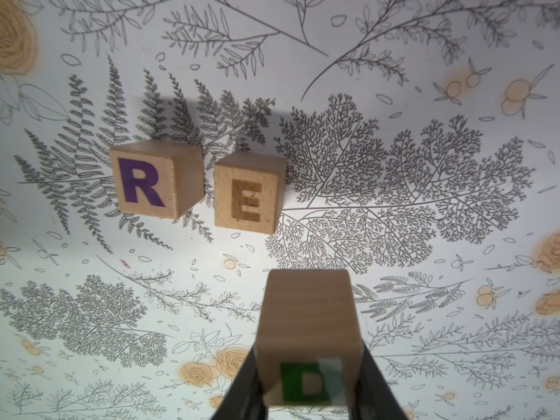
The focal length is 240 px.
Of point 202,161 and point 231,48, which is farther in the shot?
point 202,161

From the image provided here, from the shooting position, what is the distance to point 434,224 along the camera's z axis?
130 mm

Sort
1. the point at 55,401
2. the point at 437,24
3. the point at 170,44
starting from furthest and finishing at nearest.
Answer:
the point at 55,401 > the point at 170,44 > the point at 437,24

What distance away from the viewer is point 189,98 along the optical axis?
0.414 ft

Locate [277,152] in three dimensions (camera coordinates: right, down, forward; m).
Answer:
(-0.001, -0.029, 0.130)

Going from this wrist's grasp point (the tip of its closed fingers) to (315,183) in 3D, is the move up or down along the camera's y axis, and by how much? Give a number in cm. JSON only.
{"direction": "up", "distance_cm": 6.5}

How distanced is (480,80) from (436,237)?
7.9 cm

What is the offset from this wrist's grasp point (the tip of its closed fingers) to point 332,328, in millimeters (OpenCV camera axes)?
(4, -19, -28)

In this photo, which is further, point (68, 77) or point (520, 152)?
point (68, 77)

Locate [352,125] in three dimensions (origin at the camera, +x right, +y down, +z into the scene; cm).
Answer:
(3.8, -4.1, 11.8)

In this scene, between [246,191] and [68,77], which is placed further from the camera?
[68,77]

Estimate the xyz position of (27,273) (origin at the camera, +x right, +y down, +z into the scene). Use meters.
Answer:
(-0.179, 0.042, 0.188)

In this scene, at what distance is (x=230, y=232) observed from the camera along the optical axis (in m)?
0.15

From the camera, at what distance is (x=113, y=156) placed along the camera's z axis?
112 millimetres

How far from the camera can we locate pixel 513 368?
0.527 ft

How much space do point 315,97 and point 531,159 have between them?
0.12 meters

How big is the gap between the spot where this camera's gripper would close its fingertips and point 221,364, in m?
0.14

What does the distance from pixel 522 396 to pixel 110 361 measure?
1.125 ft

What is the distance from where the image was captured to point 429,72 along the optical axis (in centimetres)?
10.4

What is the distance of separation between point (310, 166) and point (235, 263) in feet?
0.26

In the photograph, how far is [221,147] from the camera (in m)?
0.13

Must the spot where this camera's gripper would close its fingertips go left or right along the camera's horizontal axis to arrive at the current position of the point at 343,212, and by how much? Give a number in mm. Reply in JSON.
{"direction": "right", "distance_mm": 27}

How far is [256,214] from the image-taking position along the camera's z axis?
0.11 metres

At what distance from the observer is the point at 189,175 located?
0.414ft

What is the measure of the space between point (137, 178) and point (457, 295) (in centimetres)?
19.7

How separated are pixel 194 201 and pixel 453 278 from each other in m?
0.16

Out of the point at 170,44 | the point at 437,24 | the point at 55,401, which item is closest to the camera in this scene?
the point at 437,24
